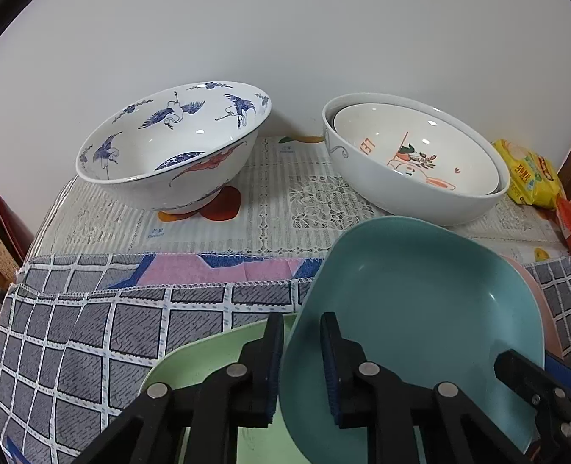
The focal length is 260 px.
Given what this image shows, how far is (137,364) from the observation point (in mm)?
130

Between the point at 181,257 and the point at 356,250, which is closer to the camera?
the point at 356,250

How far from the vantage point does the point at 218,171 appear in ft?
0.589

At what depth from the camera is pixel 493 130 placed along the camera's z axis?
307 millimetres

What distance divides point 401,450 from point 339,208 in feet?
0.683

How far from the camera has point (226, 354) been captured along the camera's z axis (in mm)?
129

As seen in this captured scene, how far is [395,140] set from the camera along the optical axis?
287 mm

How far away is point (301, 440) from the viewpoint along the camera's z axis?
3.08 inches

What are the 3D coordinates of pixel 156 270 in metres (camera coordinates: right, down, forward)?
(-0.097, 0.027, 0.177)

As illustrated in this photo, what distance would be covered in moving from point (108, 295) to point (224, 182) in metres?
0.127

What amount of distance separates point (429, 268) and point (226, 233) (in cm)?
15.6

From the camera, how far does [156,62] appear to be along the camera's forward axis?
0.230 m

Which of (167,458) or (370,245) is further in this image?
(370,245)

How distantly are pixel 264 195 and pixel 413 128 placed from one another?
0.677 feet

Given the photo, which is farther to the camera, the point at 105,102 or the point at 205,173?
the point at 105,102

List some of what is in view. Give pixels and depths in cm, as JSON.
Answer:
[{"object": "blue-and-white crane bowl", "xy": [174, 151], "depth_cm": 26.6}, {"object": "green plate", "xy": [203, 362], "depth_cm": 12.6}]

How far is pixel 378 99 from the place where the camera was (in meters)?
0.275

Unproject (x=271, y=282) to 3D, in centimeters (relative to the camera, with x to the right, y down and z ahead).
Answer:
(-0.9, 3.2, 16.6)
